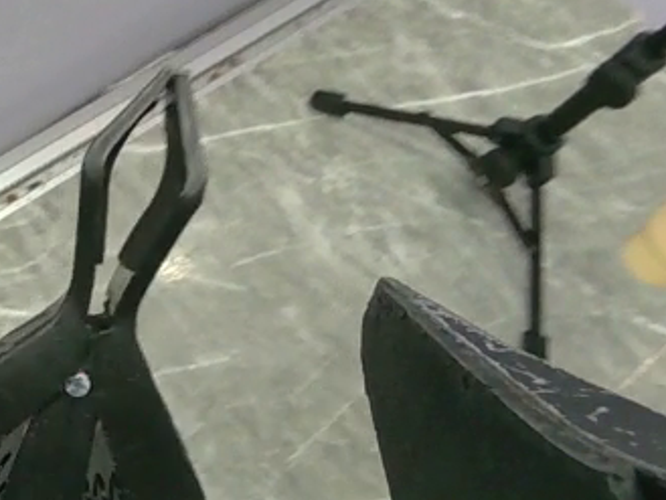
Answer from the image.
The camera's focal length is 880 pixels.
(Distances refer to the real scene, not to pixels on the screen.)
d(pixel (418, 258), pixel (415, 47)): 6 inches.
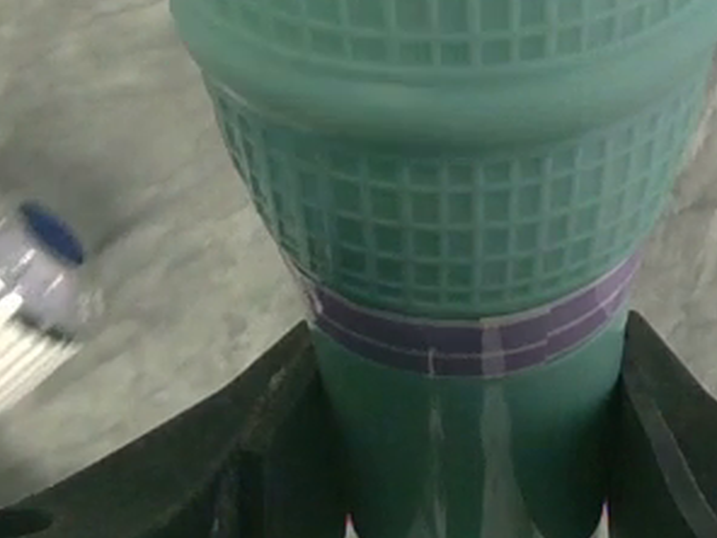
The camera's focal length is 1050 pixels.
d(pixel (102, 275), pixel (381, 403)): 5 inches.
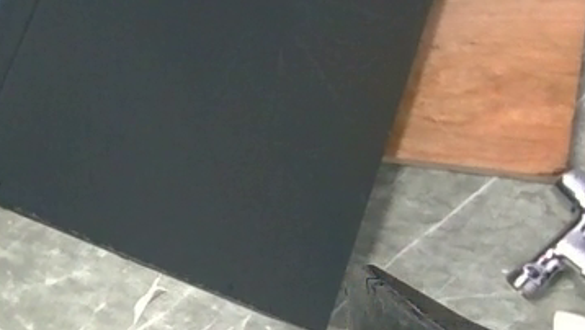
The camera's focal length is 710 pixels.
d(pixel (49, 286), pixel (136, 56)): 12 inches.
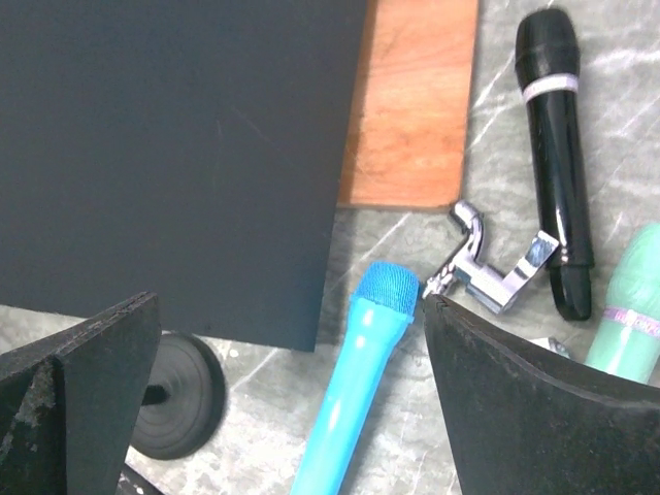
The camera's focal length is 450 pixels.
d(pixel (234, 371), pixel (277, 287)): 5 inches.
